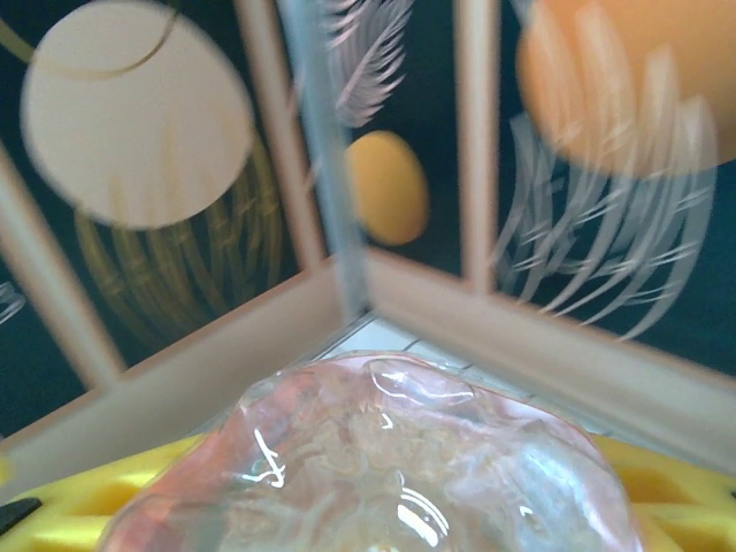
Prompt: What's the distance to pixel 41,442 from the camera position (centimetres)? Just the number.
Response: 55.3

Prompt: distance from camera to pixel 306,20 (centimetres)? Just the number.
Response: 61.6

Prompt: Checking: how far is pixel 516,171 from my camera right now (centimetres)? Just the number.
Response: 52.2

